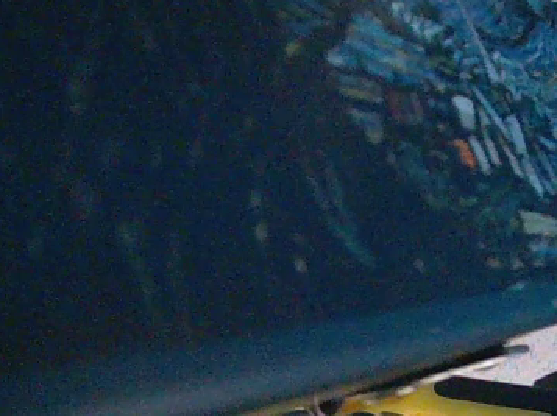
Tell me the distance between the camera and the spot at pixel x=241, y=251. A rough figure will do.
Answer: I'd say 5 cm.
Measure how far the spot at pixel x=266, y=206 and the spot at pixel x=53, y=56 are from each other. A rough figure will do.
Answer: Approximately 2 cm.
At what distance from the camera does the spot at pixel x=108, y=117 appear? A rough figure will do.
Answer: Somewhere near 5 cm.
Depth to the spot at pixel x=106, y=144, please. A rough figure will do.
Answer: 5 cm from the camera.
